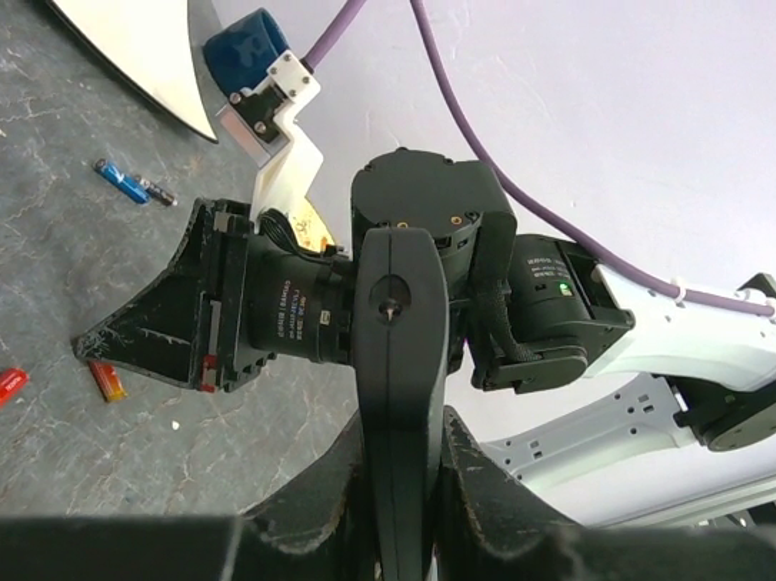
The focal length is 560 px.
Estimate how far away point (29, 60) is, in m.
0.371
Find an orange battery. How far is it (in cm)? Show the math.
Location: (106, 374)
Endpoints: (98, 361), (118, 400)
Size in the image = sqrt((118 - 98)^2 + (400 - 361)^2) = 44 px
Real size: about 2.5 cm
Depth = focal length * real size / size in the image = 560 * 2.5 / 44 = 31.8 cm
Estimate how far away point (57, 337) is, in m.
0.309
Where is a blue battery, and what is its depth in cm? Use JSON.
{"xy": [106, 167], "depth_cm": 39.5}
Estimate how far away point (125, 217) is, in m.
0.408
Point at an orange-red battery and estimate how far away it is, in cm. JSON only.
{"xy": [7, 384], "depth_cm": 25.8}
